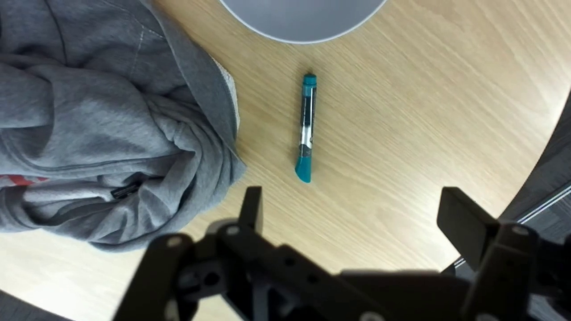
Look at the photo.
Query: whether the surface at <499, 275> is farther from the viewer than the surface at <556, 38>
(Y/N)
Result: N
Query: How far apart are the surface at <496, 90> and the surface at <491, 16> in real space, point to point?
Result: ~82 millimetres
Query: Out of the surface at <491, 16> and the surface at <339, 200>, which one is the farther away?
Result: The surface at <339, 200> is the more distant one.
